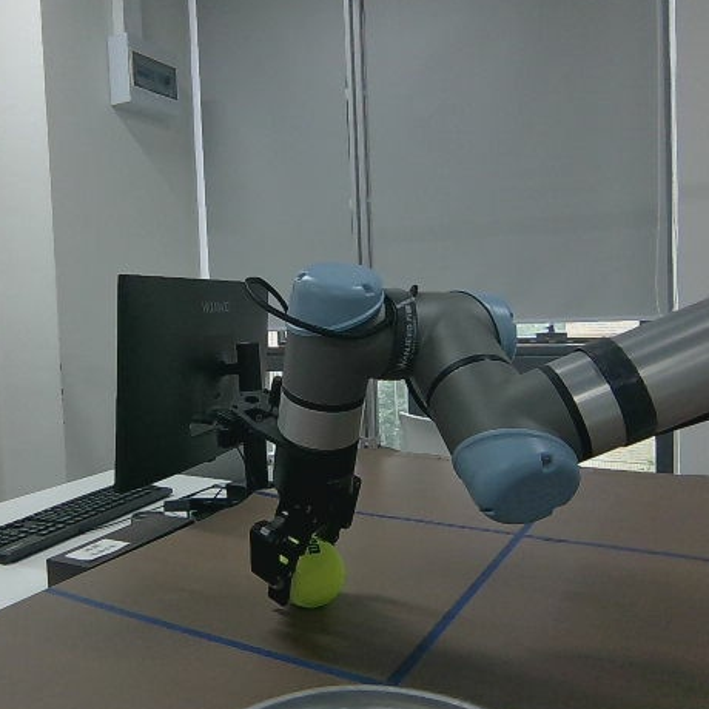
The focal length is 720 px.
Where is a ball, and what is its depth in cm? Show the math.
Pixel: (319, 574)
Edge pixels: (304, 606), (333, 546)
Size in pixels = √((333 - 304)² + (606 - 546)²) = 67 px
Actual size ≈ 6.2 cm
Distance from the camera = focal length · actual size / size in pixels = 720 · 6.2 / 67 = 66.6 cm
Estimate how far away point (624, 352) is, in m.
0.490
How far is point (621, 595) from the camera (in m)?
0.697
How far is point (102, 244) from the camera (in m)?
2.465
